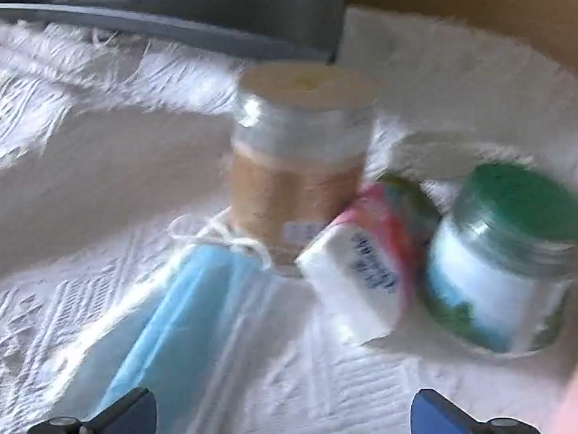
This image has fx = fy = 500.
(1) Give me the width of the tan-lidded jar at (302, 116), please.
1: 6.4 cm
2: 13.0 cm
Solution: 1: 6.4 cm
(2) How long is the tan-lidded jar at (302, 116) physically?
1: 10.9 cm
2: 7.2 cm
Solution: 1: 10.9 cm
(3) Find the distance between the green-lidded jar at (506, 249) and the white textured cloth at (43, 157).
1: 27.6 cm
2: 54.4 cm
Solution: 1: 27.6 cm
